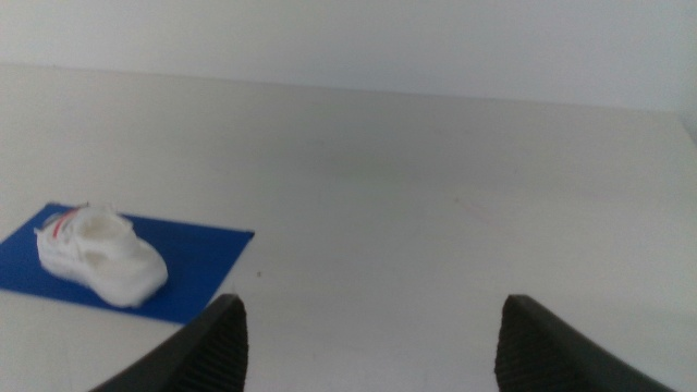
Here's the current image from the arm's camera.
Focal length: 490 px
Tell me if the shoe near (101,258) is wider than 2.5 cm. Reply YES or NO.
Answer: YES
How long is the shoe near (101,258), as best you can tell? Answer in a sentence.
Answer: Measured along its longest side, the shoe near (101,258) is about 10.0 cm.
I want to know how far the shoe near (101,258) is from the camera. Answer in a sentence.
Answer: From the viewpoint of this photo, the shoe near (101,258) is 32.9 cm away.
Let me know the depth of the mat near (202,261). Answer in a sentence.
Answer: The mat near (202,261) has a depth from the camera of 37.6 cm.
How far is the shoe near (101,258) to the mat near (202,261)? Answer in a sentence.
Answer: A straight line from the shoe near (101,258) to the mat near (202,261) would be 7.1 cm long.
